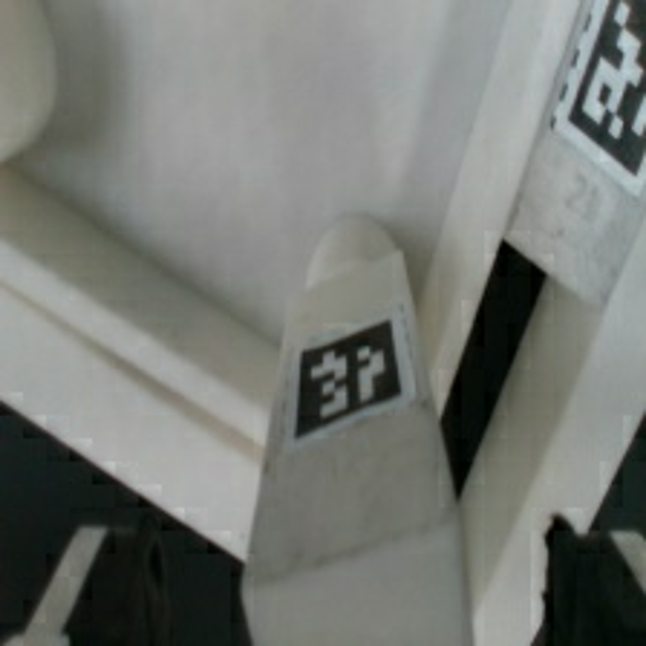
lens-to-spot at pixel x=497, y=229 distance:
117 millimeters.
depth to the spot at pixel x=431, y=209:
143 millimeters.
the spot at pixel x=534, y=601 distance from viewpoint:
143 millimeters.
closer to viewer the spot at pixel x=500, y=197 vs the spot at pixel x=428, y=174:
The spot at pixel x=500, y=197.
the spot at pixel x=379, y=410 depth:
81 millimeters.
